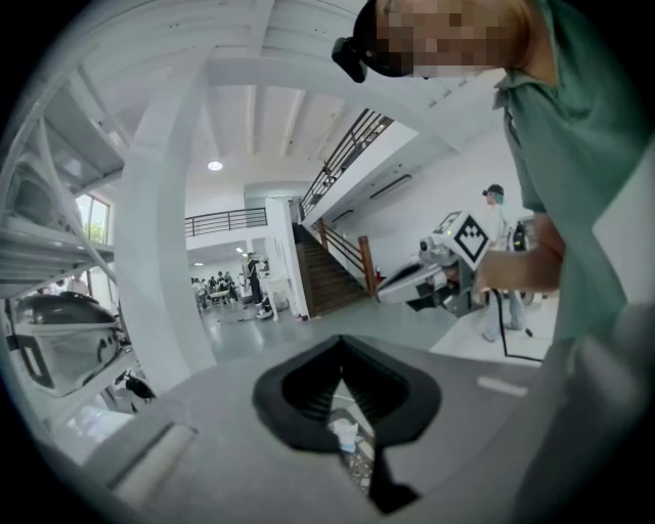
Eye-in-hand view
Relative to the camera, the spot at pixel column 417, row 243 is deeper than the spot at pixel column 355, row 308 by 0.62 meters.
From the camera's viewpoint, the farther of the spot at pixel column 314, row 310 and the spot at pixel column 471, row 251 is the spot at pixel column 314, row 310.
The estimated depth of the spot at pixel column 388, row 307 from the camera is 2.42 meters.
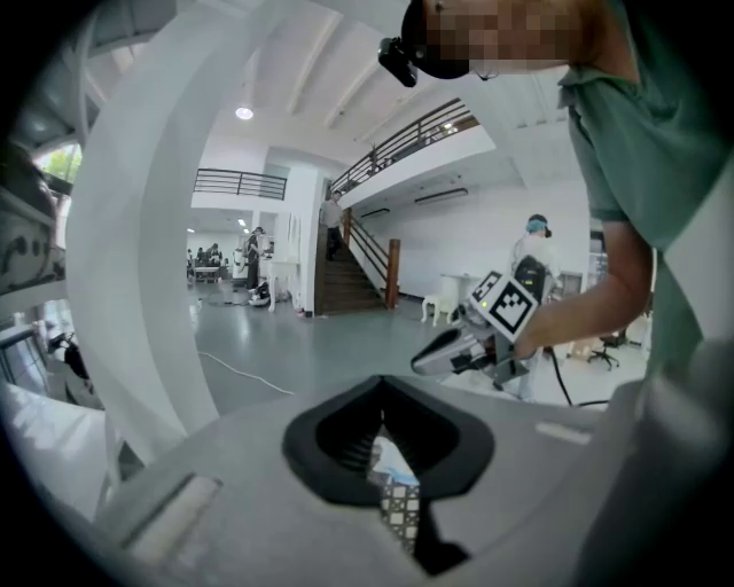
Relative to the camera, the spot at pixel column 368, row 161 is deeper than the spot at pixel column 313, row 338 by 2.14 meters.
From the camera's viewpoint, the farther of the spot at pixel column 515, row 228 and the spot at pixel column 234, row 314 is the spot at pixel column 515, row 228.
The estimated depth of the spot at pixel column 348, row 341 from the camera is 1.76 meters.
